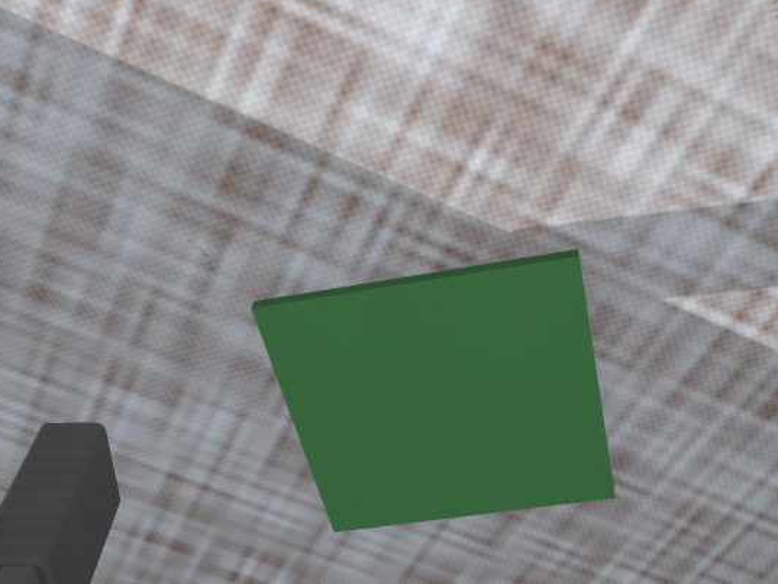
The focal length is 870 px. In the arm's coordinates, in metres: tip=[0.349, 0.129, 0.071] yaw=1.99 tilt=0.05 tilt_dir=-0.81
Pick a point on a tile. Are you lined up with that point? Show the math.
Tile: pixel (444, 391)
Where the gripper would land: (468, 323)
Error right in the image ≈ -0.005 m
Error up in the image ≈ -0.015 m
Image right, in the arm's axes = (cos(yaw), sin(yaw)) = (cos(1.99), sin(1.99)) = (-0.407, 0.913)
Image up, in the arm's axes = (-sin(yaw), cos(yaw)) = (-0.913, -0.407)
Move = error right × image right + error up × image up = -0.005 × (-0.407, 0.913) + (-0.015) × (-0.913, -0.407) = (0.016, 0.002) m
Goal = tip + move = (0.349, 0.129) + (0.016, 0.002) = (0.365, 0.131) m
Length of the move = √(0.016² + 0.002²) = 0.016 m
Lined up (within 0.02 m)? 0.016 < 0.02, so yes
